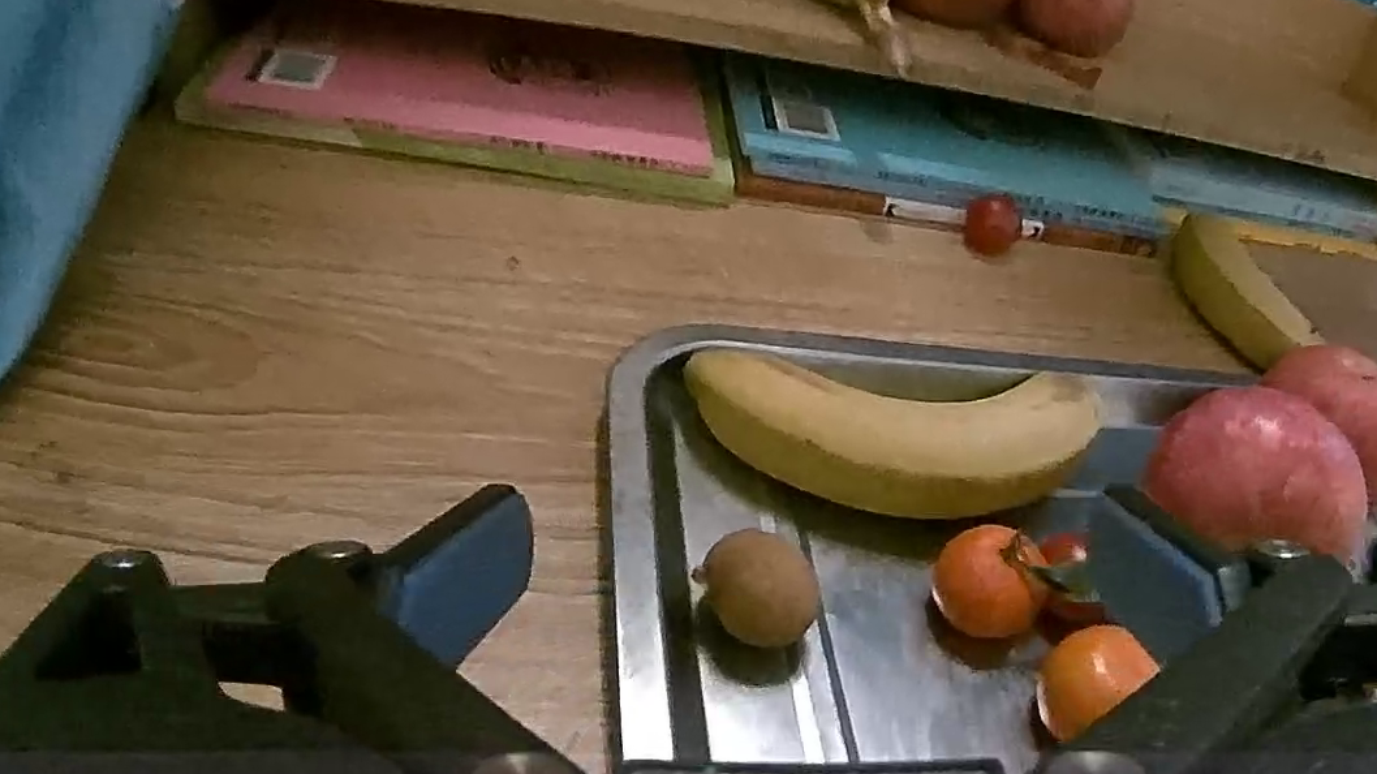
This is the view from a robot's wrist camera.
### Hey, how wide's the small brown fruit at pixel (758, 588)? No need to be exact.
roughly 1in

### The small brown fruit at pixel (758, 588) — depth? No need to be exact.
It's 8in away.

